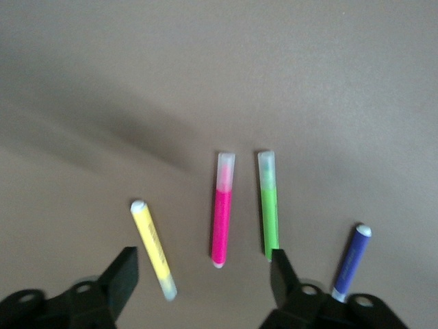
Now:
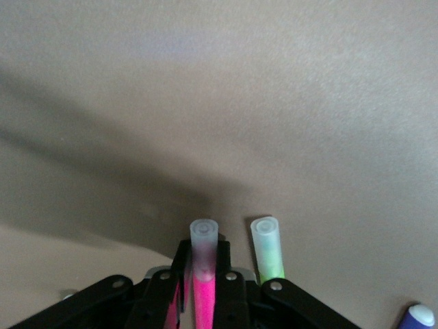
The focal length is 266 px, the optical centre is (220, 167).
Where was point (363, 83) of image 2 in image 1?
[323, 69]
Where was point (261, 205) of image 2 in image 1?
[264, 141]
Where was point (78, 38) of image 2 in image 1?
[176, 35]
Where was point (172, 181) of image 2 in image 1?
[214, 122]
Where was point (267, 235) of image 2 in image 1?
[267, 159]
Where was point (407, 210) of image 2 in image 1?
[351, 151]
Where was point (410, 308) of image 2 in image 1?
[356, 226]
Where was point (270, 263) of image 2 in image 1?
[268, 180]
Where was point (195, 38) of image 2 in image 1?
[236, 39]
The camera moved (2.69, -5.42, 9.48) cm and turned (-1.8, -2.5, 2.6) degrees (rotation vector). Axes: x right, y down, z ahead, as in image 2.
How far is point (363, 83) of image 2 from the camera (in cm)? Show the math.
Same point in image 1: (323, 69)
Lens distortion: small
Without the rotation = (323, 69) rotated by (1.8, 2.5, -2.6) degrees = (333, 53)
Shift in x = 333 - 363 = -30 px
Pixels from centre = 333 - 220 = 113 px
Depth = (focal length × move right - pixels from centre × move ahead) / shift = (266 × 2.69 - 113 × 9.48) / (-30) = (715.54 - 1071.24) / (-30) = -355.7 / (-30) = 11.9 cm
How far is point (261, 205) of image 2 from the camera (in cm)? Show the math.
Same point in image 1: (264, 141)
Lens distortion: small
Without the rotation = (264, 141) rotated by (1.8, 2.5, -2.6) degrees = (275, 130)
Shift in y = 130 - 205 = -75 px
Pixels from centre = 130 - 167 = -37 px
Depth = (focal length × move down - pixels from centre × move ahead) / shift = (266 × (-5.42) - (-37) × 9.48) / (-75) = (-1441.72 - (-350.76)) / (-75) = -1090.96 / (-75) = 14.5 cm
